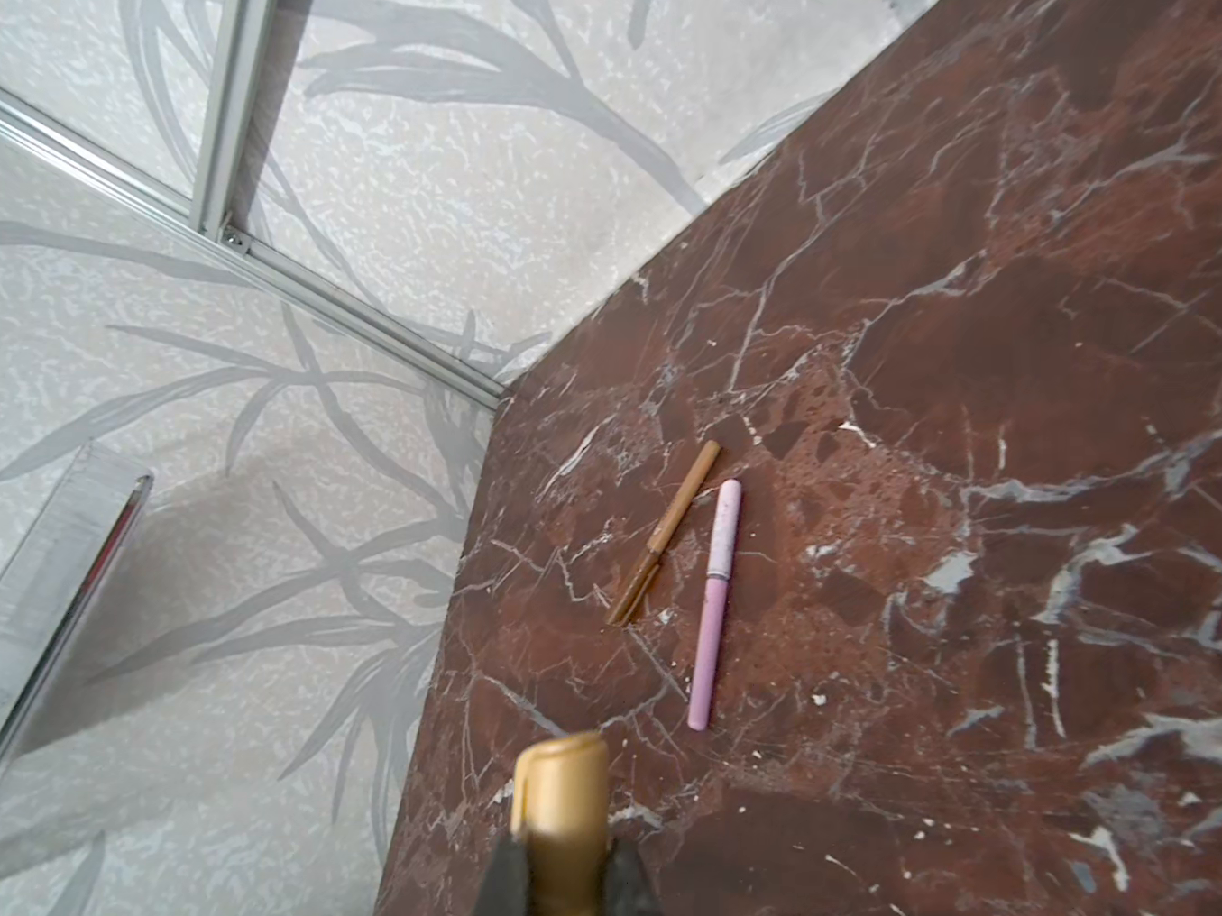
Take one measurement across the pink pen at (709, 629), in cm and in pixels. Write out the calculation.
Real size ≈ 14.0 cm
Edges: (695, 729), (731, 478)
Size in the image = √((731 - 695)² + (729 - 478)²) = 254 px
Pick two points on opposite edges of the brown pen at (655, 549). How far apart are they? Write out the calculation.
Real size ≈ 13.6 cm
Edges: (616, 624), (713, 440)
Size in the image = √((713 - 616)² + (624 - 440)²) = 208 px
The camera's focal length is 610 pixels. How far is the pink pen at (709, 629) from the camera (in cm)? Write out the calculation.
Depth = focal length × real size / size in the image = 610 × 14.0 / 254 = 33.6 cm
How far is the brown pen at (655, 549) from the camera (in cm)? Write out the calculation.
Depth = focal length × real size / size in the image = 610 × 13.6 / 208 = 39.9 cm
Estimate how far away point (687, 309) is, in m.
0.514
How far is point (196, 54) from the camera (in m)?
0.556
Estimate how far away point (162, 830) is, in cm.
57.2
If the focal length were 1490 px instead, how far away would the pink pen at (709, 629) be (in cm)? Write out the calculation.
Depth = focal length × real size / size in the image = 1490 × 14.0 / 254 = 82.1 cm
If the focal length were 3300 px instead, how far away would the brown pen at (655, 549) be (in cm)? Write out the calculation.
Depth = focal length × real size / size in the image = 3300 × 13.6 / 208 = 215.8 cm
